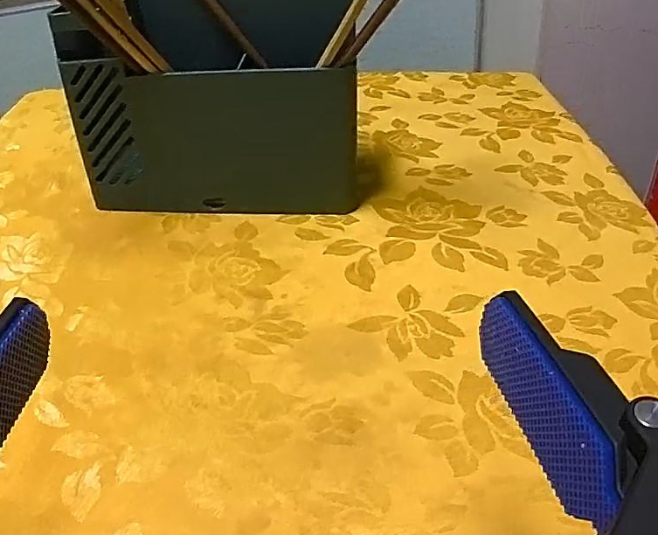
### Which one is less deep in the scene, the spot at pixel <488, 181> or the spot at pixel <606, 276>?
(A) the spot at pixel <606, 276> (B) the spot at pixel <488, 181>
A

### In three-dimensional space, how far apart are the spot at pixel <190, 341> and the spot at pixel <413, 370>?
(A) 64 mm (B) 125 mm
B

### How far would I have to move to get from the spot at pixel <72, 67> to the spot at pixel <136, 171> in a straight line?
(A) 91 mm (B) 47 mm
A

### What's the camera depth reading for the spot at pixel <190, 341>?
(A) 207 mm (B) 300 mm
B

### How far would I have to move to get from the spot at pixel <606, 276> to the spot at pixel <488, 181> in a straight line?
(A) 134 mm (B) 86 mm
A

